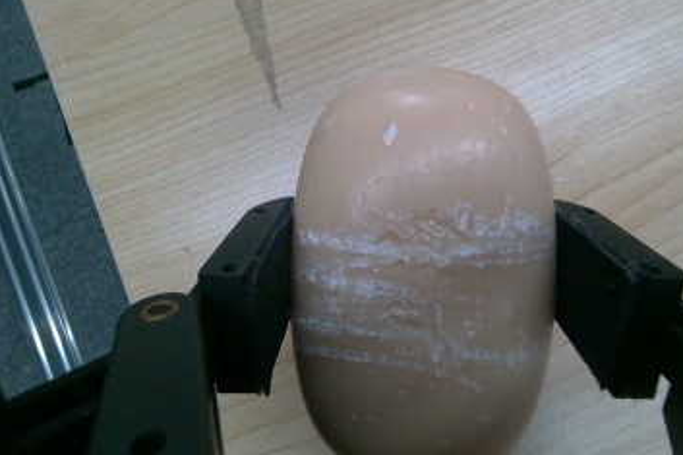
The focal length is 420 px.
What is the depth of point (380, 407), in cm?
7.4
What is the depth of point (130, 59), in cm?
14.4
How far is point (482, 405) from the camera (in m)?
0.073
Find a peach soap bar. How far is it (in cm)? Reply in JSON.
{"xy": [424, 250], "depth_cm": 7.1}
